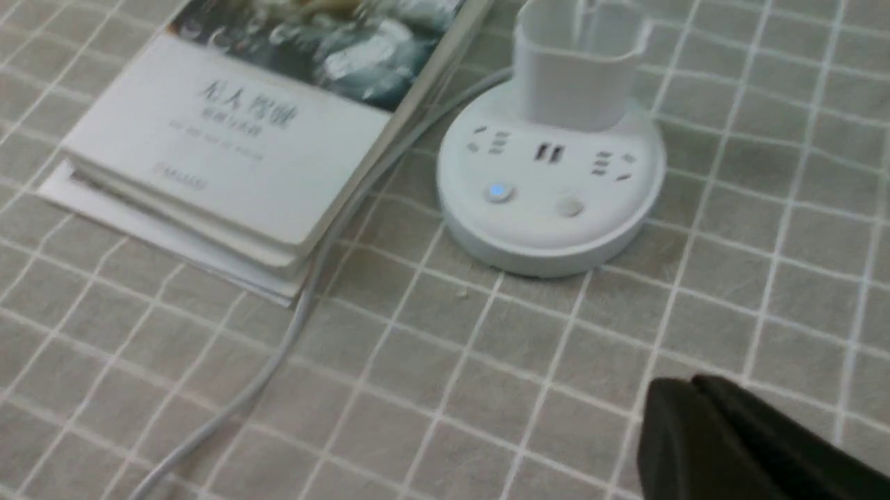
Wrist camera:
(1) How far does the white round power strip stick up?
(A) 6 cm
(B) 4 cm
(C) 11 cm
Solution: B
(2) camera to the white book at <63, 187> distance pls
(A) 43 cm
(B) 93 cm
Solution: A
